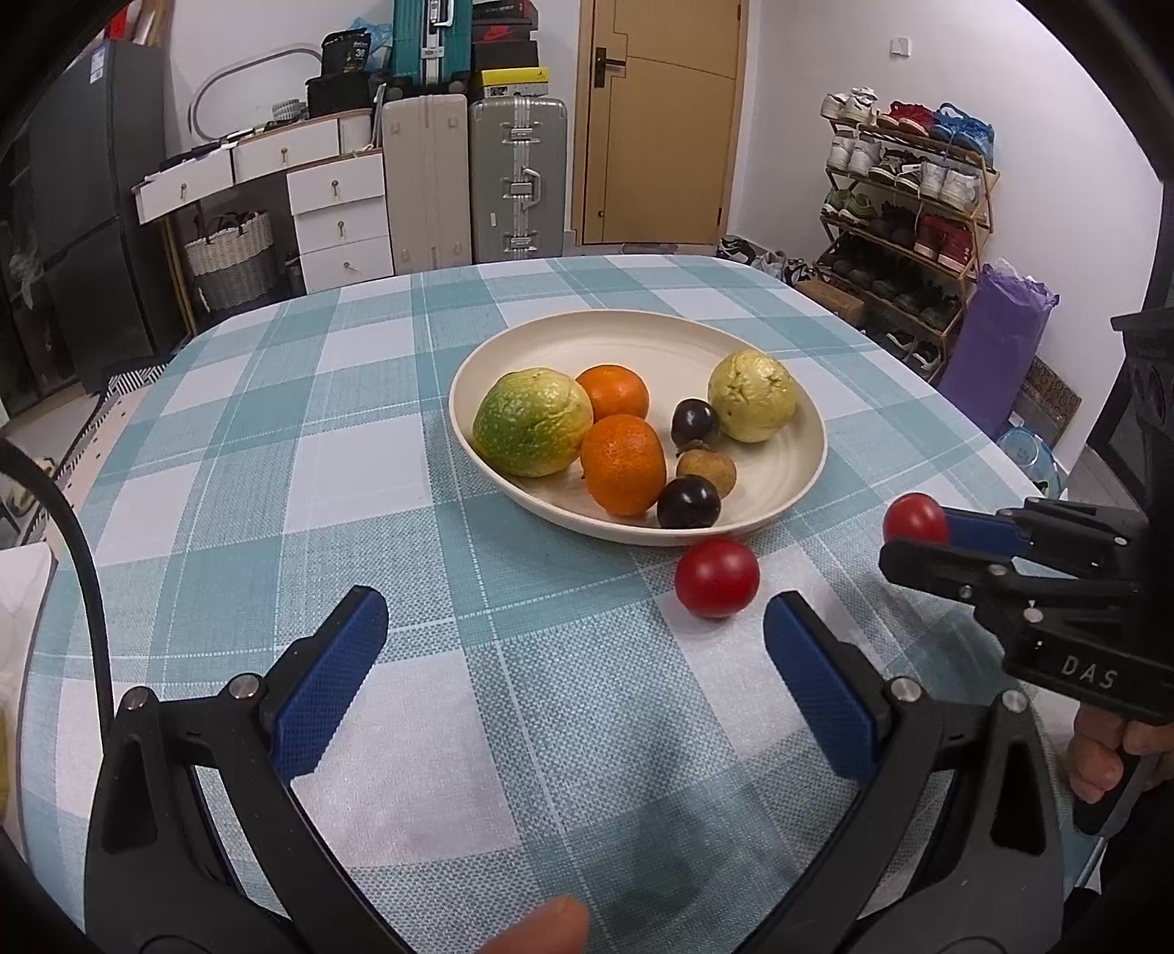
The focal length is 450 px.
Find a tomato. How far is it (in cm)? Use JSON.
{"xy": [715, 581], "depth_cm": 14.6}
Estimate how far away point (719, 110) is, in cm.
205.0
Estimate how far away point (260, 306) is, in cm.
138.8
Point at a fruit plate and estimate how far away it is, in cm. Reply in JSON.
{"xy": [674, 356], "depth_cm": 29.9}
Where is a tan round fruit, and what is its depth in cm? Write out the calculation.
Pixel: (711, 465)
Opposite edges: (680, 455), (736, 482)
Span in the image = sqrt((736 - 680)**2 + (482 - 455)**2) = 62 px
True span ~ 2.7 cm
Distance from the camera = focal length * true span / span in the image = 450 * 2.7 / 62 = 19.6 cm
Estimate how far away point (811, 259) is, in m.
2.09
